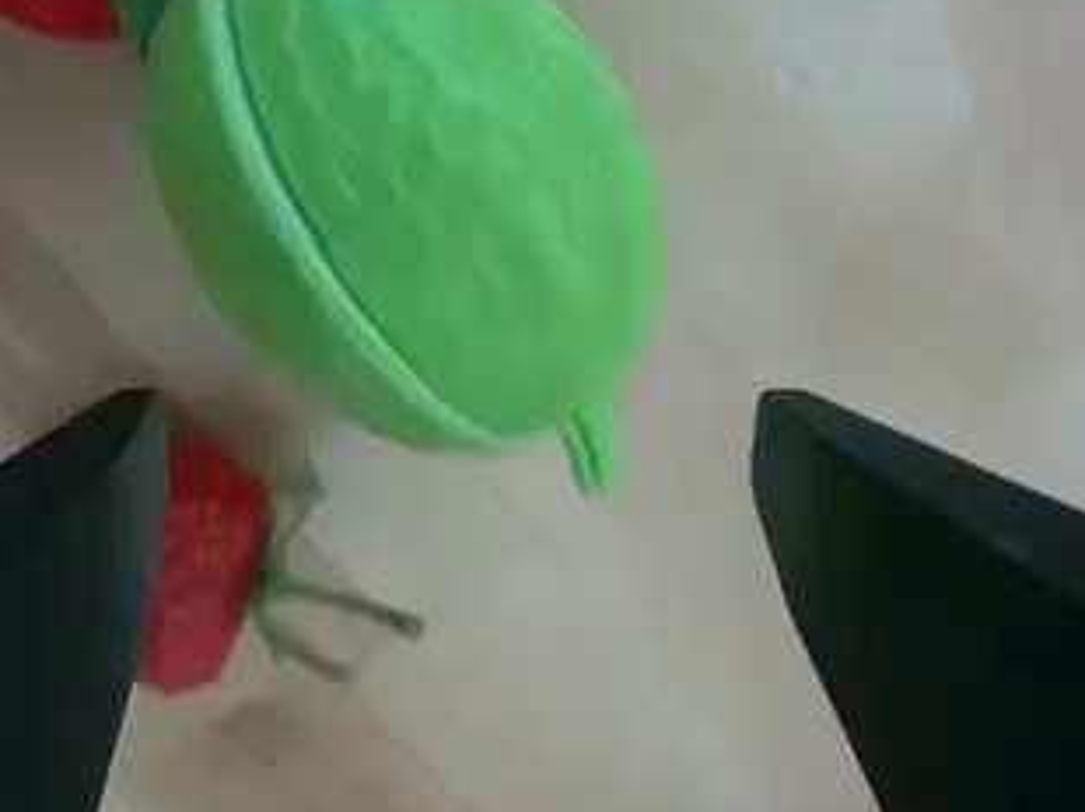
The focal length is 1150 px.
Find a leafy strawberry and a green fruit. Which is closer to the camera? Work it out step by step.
Leafy strawberry: pixel (222, 575), depth ≈ 14.6 cm
Green fruit: pixel (400, 148), depth ≈ 11.0 cm
Depths: 11.0 < 14.6
Closer to the camera: green fruit
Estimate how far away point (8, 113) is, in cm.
14.0
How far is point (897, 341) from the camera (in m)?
0.185
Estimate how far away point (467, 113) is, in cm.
11.2
